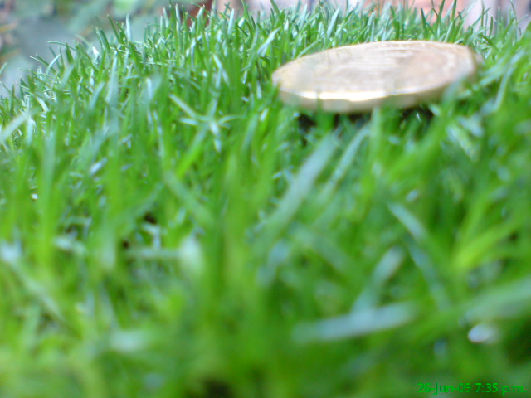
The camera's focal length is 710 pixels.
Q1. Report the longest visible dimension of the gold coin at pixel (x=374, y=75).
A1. ~2.4 centimetres

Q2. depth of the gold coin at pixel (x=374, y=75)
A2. ~8.4 centimetres

